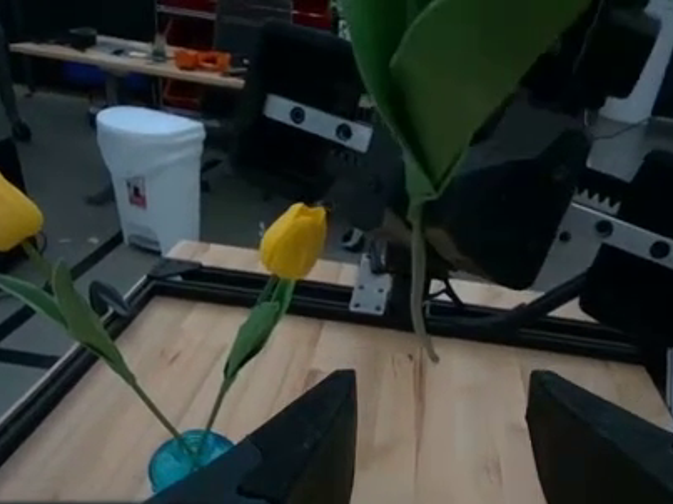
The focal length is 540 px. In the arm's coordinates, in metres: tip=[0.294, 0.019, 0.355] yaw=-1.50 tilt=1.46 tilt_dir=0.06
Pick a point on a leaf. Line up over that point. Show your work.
Leaf: at (20, 289)
Going straight down, the gripper lands at: (450, 399)
Gap right in the image ≈ -0.237 m
Gap up in the image ≈ 0.214 m
Image right, in the arm's axes = (cos(yaw), sin(yaw)) = (cos(-1.50), sin(-1.50)) = (0.071, -0.997)
Image up, in the arm's axes = (-sin(yaw), cos(yaw)) = (0.997, 0.071)
Move = gap right * image right + gap up * image up = -0.237 * (0.071, -0.997) + 0.214 * (0.997, 0.071) = (0.197, 0.251) m
New position = tip + move = (0.294, 0.019) + (0.197, 0.251) = (0.491, 0.270) m
Distance to move = sqrt(0.197^2 + 0.251^2) = 0.319 m
Lined up already (within 0.02 m)? 0.319 >= 0.02, so no
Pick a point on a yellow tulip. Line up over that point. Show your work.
Yellow tulip: at (2, 219)
Going straight down, the gripper lands at: (450, 399)
Gap right in the image ≈ -0.223 m
Gap up in the image ≈ 0.191 m
Image right, in the arm's axes = (cos(yaw), sin(yaw)) = (cos(-1.50), sin(-1.50)) = (0.071, -0.997)
Image up, in the arm's axes = (-sin(yaw), cos(yaw)) = (0.997, 0.071)
Move = gap right * image right + gap up * image up = -0.223 * (0.071, -0.997) + 0.191 * (0.997, 0.071) = (0.175, 0.236) m
New position = tip + move = (0.294, 0.019) + (0.175, 0.236) = (0.469, 0.255) m
Distance to move = sqrt(0.175^2 + 0.236^2) = 0.294 m
Lined up already (within 0.02 m)? 0.294 >= 0.02, so no
